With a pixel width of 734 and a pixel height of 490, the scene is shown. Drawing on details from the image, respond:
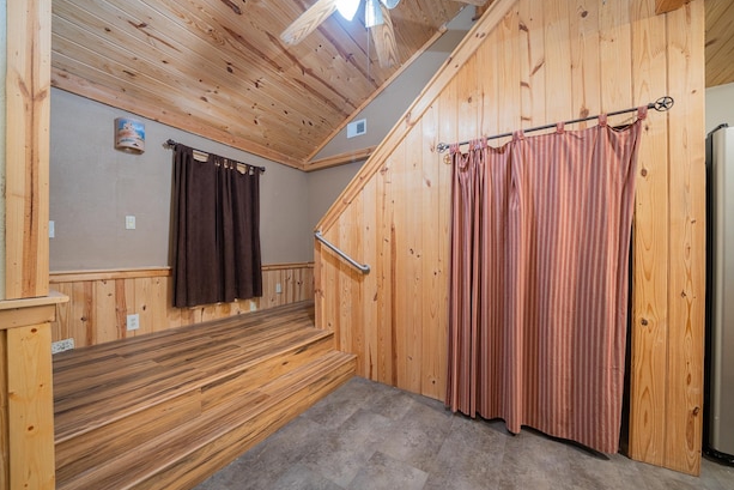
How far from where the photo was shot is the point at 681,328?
1294 millimetres

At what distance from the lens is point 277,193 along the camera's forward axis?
12.1 ft

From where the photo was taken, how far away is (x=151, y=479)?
1086mm

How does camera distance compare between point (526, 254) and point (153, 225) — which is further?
point (153, 225)

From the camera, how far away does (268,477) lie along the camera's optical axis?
49.6 inches

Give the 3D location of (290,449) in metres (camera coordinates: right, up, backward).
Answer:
(-0.41, -1.10, -1.43)

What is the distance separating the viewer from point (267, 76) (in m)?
2.69

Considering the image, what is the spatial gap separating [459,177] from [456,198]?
13 centimetres

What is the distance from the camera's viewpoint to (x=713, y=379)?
4.38 feet

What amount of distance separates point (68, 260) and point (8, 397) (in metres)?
1.88

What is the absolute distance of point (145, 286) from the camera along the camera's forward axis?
8.13ft

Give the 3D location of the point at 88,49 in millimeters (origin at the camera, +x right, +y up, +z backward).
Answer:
(-2023, 1416, -1940)

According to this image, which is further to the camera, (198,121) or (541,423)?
(198,121)

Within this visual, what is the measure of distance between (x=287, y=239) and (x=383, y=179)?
2.23m

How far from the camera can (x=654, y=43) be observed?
136 cm

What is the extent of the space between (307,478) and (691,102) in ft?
8.34

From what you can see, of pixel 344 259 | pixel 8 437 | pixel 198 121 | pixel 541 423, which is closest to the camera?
pixel 8 437

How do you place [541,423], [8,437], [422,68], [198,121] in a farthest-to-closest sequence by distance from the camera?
[422,68] > [198,121] > [541,423] > [8,437]

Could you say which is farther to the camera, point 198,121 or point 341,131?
point 341,131

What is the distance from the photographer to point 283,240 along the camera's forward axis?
3794 mm

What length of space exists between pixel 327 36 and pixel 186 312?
3106 millimetres

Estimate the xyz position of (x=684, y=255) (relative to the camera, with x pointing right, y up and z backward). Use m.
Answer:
(1.52, -0.05, -1.29)

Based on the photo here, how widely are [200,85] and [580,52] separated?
116 inches
